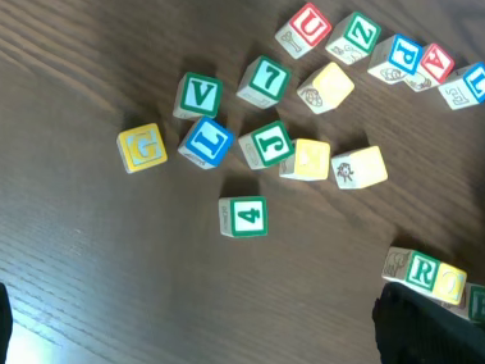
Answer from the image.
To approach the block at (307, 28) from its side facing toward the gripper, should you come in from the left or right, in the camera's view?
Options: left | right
left
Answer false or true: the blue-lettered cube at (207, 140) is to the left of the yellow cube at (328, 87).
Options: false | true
true
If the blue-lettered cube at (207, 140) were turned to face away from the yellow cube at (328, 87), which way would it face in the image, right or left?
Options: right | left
left
